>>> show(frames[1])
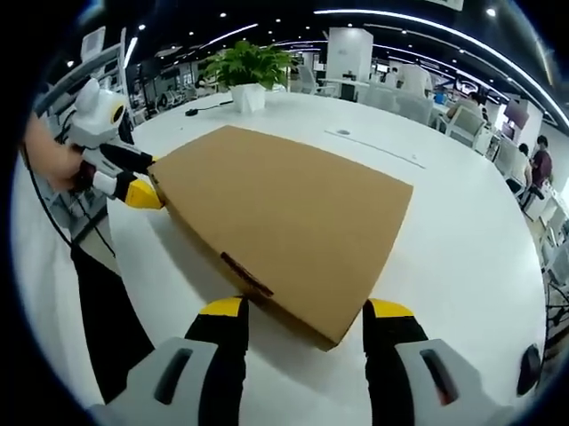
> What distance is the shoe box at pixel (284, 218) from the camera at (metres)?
0.129 meters.
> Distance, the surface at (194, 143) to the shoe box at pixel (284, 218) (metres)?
0.199 meters.
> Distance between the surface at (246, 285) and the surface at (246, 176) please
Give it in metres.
0.099 meters.
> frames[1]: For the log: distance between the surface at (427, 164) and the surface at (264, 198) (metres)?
0.464 meters.
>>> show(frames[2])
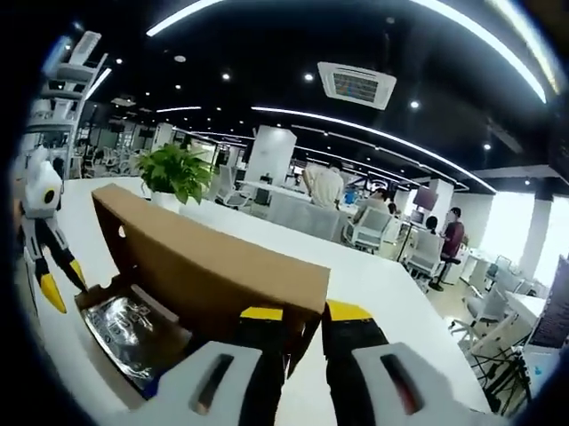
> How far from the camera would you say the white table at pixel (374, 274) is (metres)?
0.749 meters.
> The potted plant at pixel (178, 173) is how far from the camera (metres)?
0.609 meters.
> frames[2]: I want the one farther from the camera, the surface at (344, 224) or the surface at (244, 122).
The surface at (244, 122).
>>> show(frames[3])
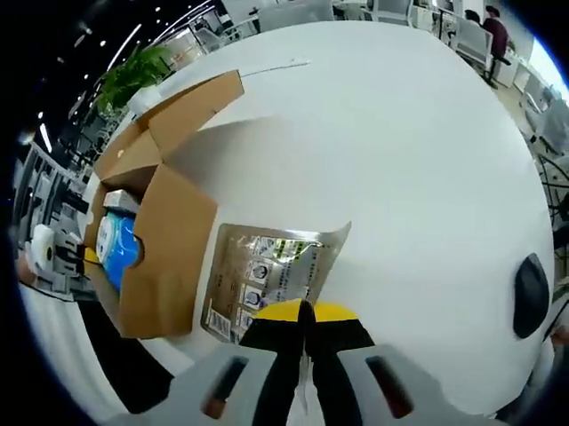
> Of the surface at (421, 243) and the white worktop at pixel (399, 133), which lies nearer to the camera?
The surface at (421, 243).
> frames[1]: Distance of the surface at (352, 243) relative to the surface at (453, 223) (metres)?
0.275 meters.
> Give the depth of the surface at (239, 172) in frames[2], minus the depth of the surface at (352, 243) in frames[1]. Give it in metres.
5.478 meters.
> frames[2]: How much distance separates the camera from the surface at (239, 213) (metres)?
1.148 meters.
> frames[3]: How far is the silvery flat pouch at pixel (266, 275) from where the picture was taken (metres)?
0.150 meters.
